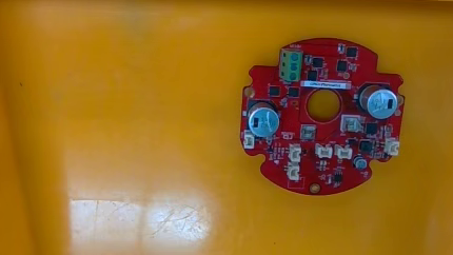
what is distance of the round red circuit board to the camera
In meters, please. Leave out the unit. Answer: 0.234
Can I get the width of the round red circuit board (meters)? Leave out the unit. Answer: 0.089
